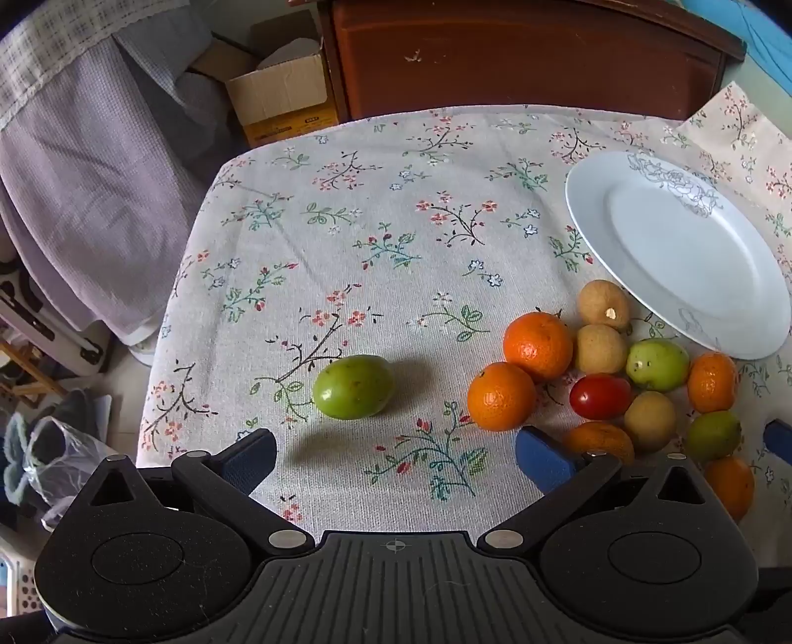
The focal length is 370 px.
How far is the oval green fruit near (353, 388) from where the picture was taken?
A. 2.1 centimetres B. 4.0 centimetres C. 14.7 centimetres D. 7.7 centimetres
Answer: C
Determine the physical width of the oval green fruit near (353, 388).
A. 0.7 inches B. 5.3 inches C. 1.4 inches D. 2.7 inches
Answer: C
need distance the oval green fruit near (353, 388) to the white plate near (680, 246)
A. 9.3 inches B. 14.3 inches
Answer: A
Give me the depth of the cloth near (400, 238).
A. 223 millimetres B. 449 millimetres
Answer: A
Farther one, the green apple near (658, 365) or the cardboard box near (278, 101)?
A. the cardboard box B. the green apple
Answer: A
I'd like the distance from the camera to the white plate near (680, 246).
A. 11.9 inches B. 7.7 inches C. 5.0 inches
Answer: B
